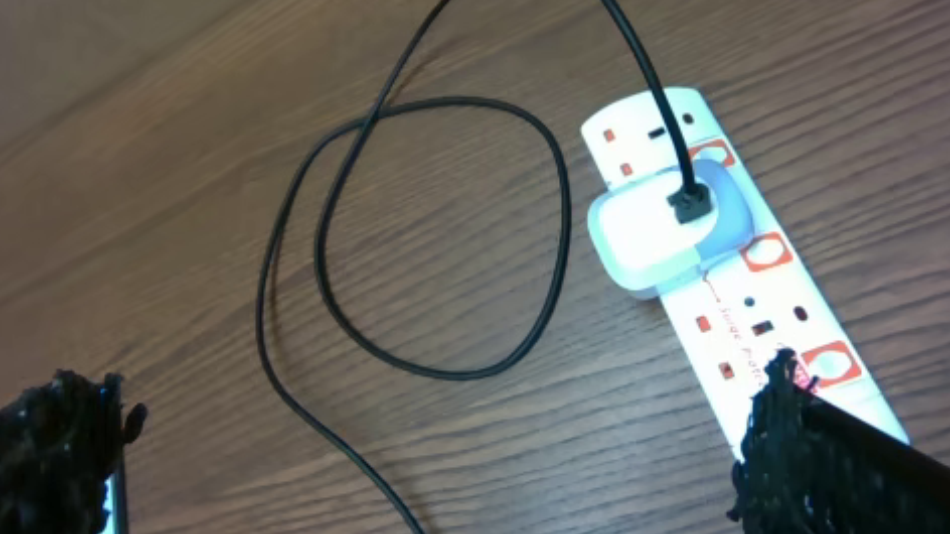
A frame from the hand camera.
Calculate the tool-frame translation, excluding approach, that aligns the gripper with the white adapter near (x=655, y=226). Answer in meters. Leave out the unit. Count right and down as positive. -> [0.097, 0.073]
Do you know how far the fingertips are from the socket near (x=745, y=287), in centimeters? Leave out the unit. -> 25.0
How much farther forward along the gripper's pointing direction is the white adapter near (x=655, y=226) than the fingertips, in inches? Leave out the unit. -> 7.3
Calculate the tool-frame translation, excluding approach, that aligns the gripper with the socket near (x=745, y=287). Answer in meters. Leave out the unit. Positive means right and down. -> [0.141, 0.101]
